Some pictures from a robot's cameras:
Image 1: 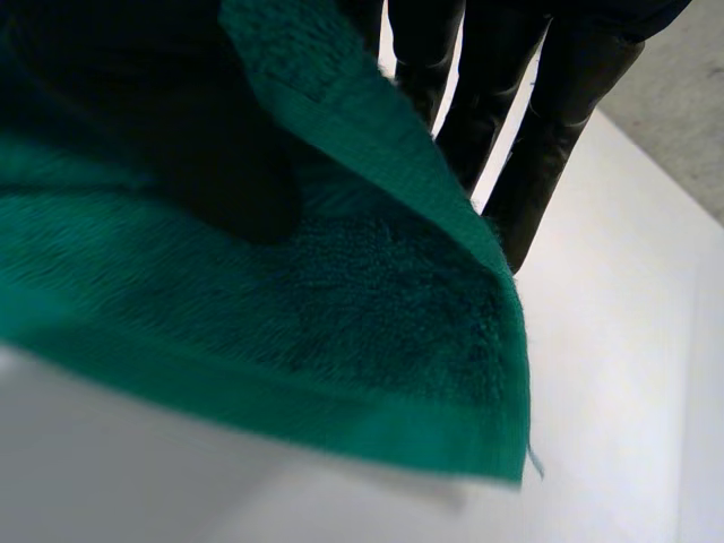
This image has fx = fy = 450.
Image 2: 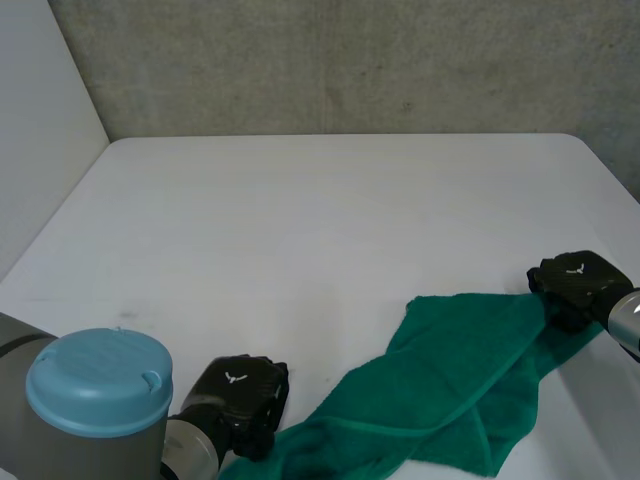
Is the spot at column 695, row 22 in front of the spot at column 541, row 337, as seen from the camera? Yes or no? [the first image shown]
no

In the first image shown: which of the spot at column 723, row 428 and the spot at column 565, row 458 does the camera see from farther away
spot at column 723, row 428

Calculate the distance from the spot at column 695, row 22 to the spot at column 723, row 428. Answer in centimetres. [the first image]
47.9

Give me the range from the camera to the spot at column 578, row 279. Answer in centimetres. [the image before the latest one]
26.3

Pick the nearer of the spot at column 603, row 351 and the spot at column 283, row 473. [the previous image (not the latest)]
spot at column 283, row 473

